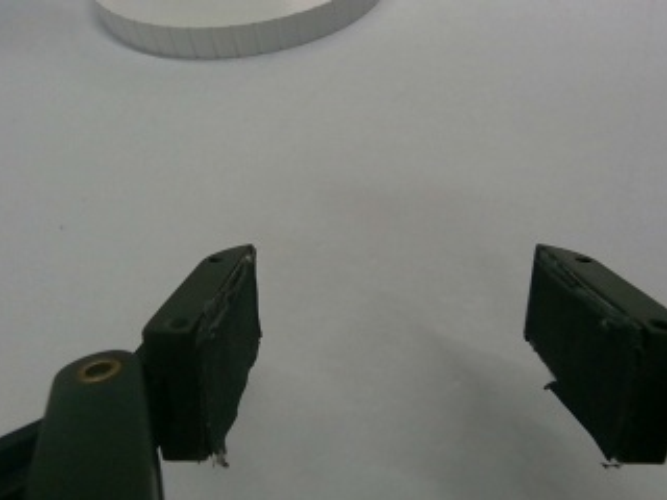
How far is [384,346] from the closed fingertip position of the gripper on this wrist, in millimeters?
26

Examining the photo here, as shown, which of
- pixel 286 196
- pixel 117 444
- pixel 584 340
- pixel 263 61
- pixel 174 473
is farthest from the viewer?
pixel 263 61

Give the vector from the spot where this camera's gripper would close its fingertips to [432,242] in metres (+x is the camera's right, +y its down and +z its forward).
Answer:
(0.019, -0.009, 0.035)

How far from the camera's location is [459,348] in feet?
0.413

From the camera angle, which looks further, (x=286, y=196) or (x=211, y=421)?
(x=286, y=196)

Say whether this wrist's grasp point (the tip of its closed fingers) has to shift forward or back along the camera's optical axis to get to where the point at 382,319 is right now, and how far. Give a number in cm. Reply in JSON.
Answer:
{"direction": "forward", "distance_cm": 2.1}

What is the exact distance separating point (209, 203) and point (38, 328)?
65 millimetres

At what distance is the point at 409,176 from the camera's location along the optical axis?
165mm

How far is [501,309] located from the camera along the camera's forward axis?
132mm

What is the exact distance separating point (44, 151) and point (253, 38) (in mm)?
102

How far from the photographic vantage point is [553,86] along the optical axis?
0.189 m

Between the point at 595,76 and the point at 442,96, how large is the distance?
68 mm

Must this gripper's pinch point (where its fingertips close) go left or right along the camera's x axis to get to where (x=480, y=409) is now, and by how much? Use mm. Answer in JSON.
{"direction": "right", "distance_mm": 24}

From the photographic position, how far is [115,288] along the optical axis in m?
0.147

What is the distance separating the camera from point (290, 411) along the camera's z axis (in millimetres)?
120

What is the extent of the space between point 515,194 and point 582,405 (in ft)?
0.313

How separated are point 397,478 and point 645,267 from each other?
99 millimetres

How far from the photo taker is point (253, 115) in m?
0.191

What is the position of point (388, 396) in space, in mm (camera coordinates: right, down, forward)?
(15, 39, 120)

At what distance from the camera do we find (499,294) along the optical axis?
0.134 meters

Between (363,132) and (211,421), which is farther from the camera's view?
(363,132)

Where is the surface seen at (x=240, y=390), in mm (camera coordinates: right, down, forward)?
(-17, 26, 84)

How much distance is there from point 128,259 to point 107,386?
99 millimetres

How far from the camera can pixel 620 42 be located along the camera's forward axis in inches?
8.02

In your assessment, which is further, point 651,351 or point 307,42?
point 307,42

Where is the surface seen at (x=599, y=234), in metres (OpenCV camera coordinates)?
(0.087, -0.005, 0.144)

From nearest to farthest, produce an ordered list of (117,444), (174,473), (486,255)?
1. (117,444)
2. (174,473)
3. (486,255)
